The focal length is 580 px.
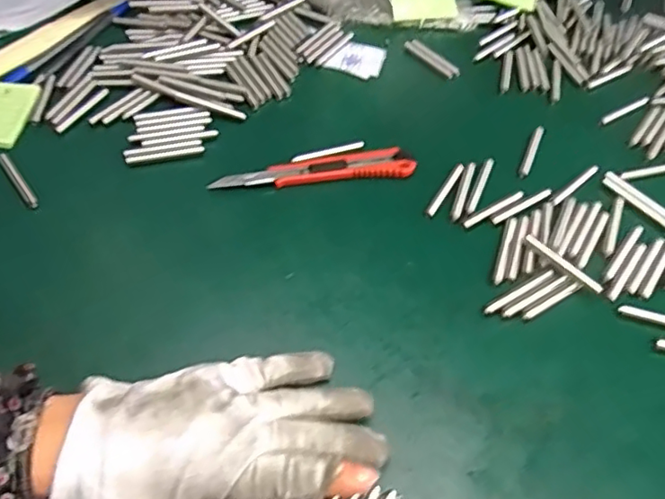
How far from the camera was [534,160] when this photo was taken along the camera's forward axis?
0.464 m

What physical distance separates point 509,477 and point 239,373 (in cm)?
15.7

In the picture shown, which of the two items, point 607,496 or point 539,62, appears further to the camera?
point 539,62

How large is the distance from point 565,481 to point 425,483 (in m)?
0.076

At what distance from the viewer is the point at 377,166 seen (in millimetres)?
449

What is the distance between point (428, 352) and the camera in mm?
365

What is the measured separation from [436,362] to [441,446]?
5.0cm

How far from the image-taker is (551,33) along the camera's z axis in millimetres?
576

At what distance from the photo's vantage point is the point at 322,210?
1.402ft

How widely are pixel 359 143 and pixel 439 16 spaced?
210 millimetres

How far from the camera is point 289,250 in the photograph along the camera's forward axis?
0.406 m

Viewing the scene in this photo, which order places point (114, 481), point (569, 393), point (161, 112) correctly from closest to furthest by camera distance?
point (114, 481)
point (569, 393)
point (161, 112)

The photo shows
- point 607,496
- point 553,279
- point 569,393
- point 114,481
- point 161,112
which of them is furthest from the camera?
point 161,112

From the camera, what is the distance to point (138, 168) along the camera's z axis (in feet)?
1.465

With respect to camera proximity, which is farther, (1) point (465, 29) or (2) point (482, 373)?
(1) point (465, 29)

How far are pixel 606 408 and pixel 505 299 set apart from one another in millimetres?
85

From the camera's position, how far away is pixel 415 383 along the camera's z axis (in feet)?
1.157

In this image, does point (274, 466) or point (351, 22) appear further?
point (351, 22)

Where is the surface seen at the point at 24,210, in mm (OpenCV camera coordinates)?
(-220, -28, 417)

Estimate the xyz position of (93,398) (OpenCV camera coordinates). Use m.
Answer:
(-0.119, 0.074, 0.294)

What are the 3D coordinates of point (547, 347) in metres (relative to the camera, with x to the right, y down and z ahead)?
(0.136, 0.061, 0.371)

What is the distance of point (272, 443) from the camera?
293 mm

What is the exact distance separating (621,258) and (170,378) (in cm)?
31.3
